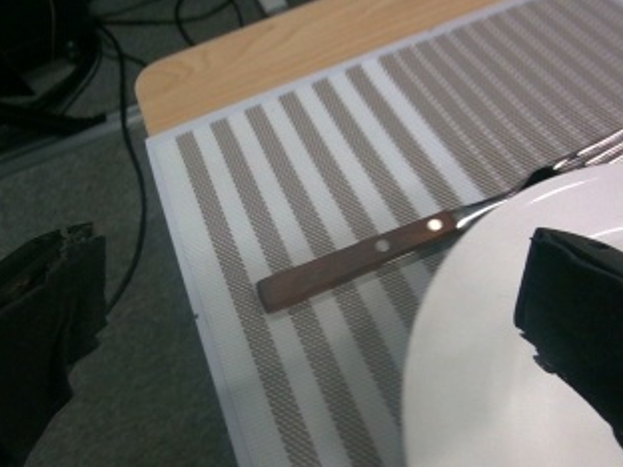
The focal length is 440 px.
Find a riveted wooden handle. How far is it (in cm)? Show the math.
Pixel: (332, 270)
Endpoints: (259, 299), (453, 217)
Apparent size = sqrt((453 - 259)**2 + (299 - 217)**2) = 211 px
Real size ~ 9.8 cm
Depth = focal length * real size / apparent size = 440 * 9.8 / 211 = 20.4 cm
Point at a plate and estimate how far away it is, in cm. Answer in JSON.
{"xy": [494, 412], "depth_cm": 14.9}
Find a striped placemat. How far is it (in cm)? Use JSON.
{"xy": [400, 136], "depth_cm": 24.3}
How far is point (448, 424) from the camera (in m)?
0.144
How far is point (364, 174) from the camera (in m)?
0.234
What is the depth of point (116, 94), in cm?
120.9
